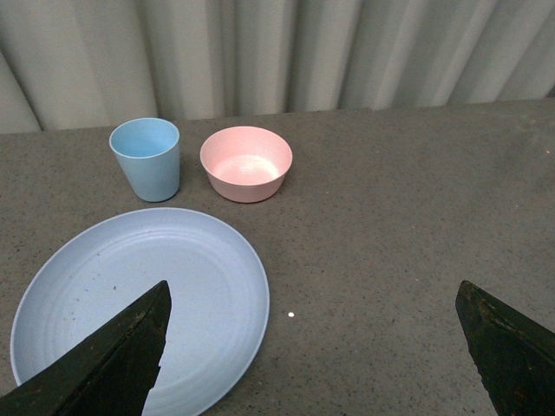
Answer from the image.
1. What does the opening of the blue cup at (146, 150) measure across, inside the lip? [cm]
7.4
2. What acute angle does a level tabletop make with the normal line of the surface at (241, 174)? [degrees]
85
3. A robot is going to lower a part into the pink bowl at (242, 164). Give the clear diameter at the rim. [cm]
11.7
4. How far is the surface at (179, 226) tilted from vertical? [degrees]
46
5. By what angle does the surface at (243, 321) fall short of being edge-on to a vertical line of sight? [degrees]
67
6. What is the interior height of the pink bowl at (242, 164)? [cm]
4.4
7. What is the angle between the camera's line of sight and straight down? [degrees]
44
